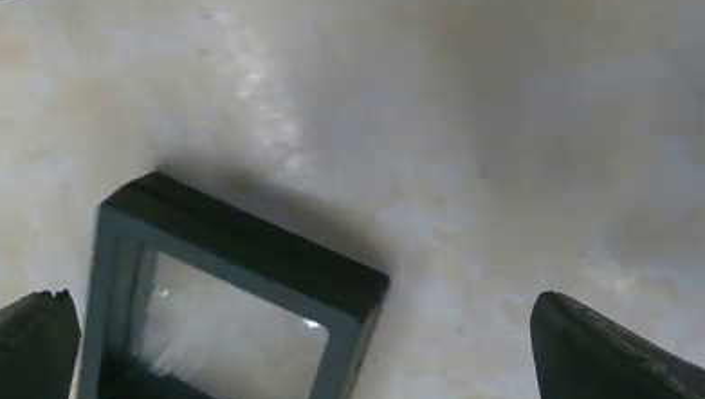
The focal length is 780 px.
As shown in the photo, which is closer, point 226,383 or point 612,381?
point 612,381

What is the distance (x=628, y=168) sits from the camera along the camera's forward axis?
15.6 centimetres

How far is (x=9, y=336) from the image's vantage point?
0.116 m

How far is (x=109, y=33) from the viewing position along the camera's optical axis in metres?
0.189

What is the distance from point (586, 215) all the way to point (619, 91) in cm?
2.7

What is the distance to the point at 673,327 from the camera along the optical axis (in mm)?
165

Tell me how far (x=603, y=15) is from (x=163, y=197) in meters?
0.109

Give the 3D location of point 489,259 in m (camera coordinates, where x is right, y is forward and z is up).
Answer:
(0.030, 0.174, -0.013)

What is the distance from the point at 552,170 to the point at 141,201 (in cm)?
9.6

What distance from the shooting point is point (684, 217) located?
6.13 inches

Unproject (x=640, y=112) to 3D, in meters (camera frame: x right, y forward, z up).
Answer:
(0.055, 0.151, 0.017)

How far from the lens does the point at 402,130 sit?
0.560 ft

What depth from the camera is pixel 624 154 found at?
155mm

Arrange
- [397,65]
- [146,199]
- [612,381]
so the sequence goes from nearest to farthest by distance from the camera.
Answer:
[612,381] → [397,65] → [146,199]

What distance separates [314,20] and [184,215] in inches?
2.23

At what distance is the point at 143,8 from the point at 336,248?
73 mm

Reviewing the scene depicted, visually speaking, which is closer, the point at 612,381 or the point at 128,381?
the point at 612,381

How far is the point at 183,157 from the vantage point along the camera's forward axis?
0.195 meters

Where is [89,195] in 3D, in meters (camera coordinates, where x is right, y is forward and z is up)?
(-0.072, 0.211, 0.001)

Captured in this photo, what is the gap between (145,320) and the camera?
219mm

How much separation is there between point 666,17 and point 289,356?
122 mm

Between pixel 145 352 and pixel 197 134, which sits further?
pixel 145 352

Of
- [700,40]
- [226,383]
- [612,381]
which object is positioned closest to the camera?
[612,381]
